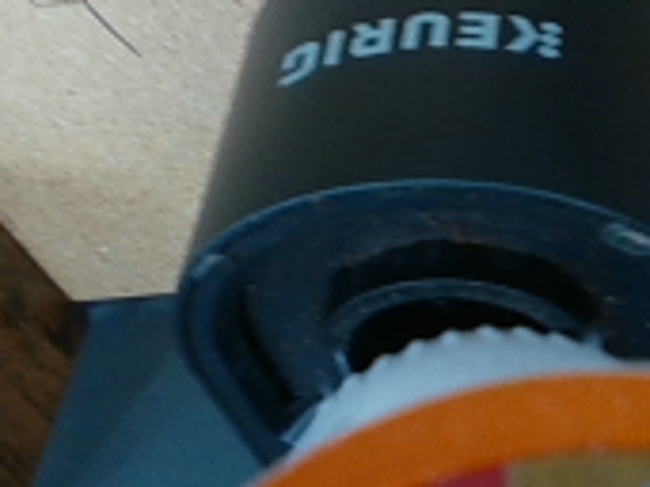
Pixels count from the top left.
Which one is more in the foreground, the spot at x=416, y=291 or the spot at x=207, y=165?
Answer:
The spot at x=416, y=291
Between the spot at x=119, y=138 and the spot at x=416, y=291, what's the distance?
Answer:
43.1cm
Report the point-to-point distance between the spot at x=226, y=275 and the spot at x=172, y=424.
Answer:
47.0cm
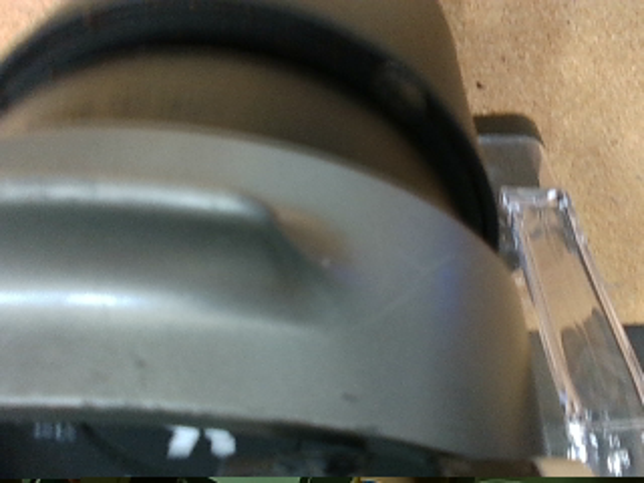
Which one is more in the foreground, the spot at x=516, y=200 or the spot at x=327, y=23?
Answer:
The spot at x=327, y=23
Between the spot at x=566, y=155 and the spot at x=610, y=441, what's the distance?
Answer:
28.0cm
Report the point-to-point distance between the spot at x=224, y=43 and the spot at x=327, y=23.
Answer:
1.9cm
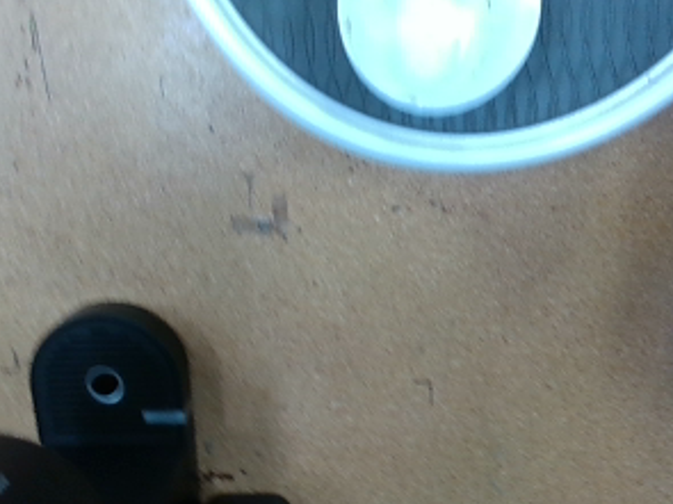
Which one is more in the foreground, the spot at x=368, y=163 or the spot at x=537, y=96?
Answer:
The spot at x=537, y=96
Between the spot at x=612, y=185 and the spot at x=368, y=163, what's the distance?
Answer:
18.3cm
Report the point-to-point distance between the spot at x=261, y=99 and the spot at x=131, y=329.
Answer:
20.0cm
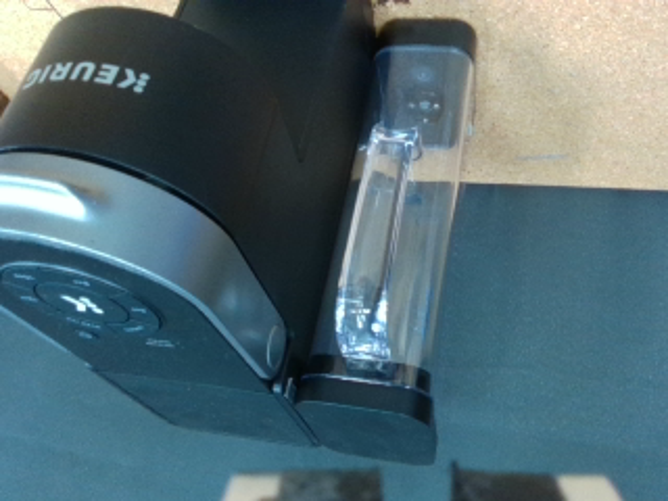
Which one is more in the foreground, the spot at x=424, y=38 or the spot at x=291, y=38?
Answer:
The spot at x=291, y=38
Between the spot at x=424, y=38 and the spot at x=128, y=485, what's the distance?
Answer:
45.3cm
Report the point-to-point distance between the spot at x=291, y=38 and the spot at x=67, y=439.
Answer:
42.6cm
